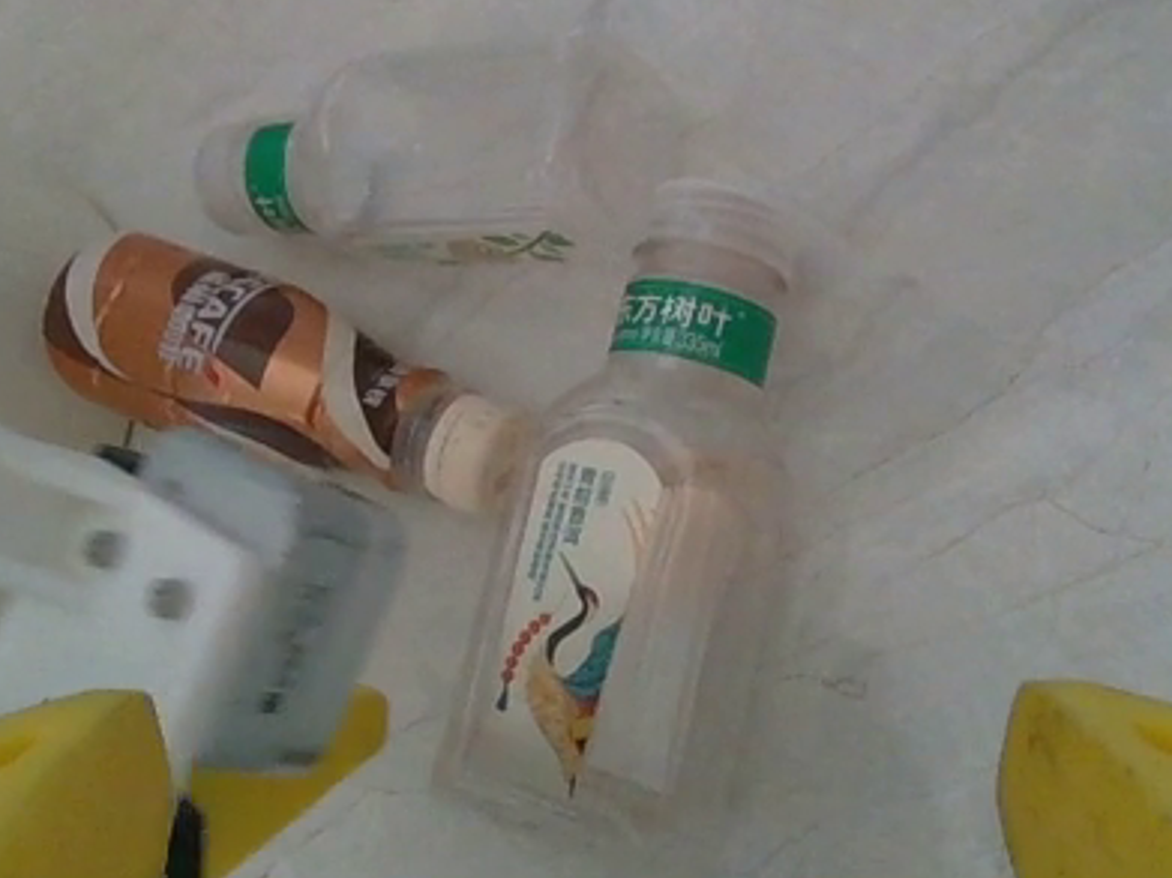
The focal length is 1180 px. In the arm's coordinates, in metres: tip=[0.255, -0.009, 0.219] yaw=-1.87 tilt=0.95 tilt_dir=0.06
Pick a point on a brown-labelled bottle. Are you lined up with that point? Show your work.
Brown-labelled bottle: pixel (232, 346)
Spot straight below the gripper: (993, 784)
Offset right in the picture: about -0.190 m
Offset up in the picture: about 0.123 m
Picture right, in the arm's axes = (cos(yaw), sin(yaw)) = (cos(-1.87), sin(-1.87)) = (-0.295, -0.956)
Picture up, in the arm's axes = (-sin(yaw), cos(yaw)) = (0.956, -0.295)
Move = offset right * picture right + offset up * picture up = -0.190 * (-0.295, -0.956) + 0.123 * (0.956, -0.295) = (0.174, 0.145) m
Goal = tip + move = (0.255, -0.009) + (0.174, 0.145) = (0.429, 0.136) m
Length of the move = sqrt(0.174^2 + 0.145^2) = 0.226 m
Lined up (within 0.02 m)? 0.226 >= 0.02, so no
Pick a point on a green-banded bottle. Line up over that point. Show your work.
Green-banded bottle: pixel (412, 166)
Spot straight below the gripper: (993, 784)
Offset right in the picture: about -0.129 m
Offset up in the picture: about 0.167 m
Picture right, in the arm's axes = (cos(yaw), sin(yaw)) = (cos(-1.87), sin(-1.87)) = (-0.295, -0.956)
Picture up, in the arm's axes = (-sin(yaw), cos(yaw)) = (0.956, -0.295)
Move = offset right * picture right + offset up * picture up = -0.129 * (-0.295, -0.956) + 0.167 * (0.956, -0.295) = (0.198, 0.074) m
Goal = tip + move = (0.255, -0.009) + (0.198, 0.074) = (0.453, 0.065) m
Length of the move = sqrt(0.198^2 + 0.074^2) = 0.211 m
Lined up to begin with (within 0.02 m)? 0.211 >= 0.02, so no
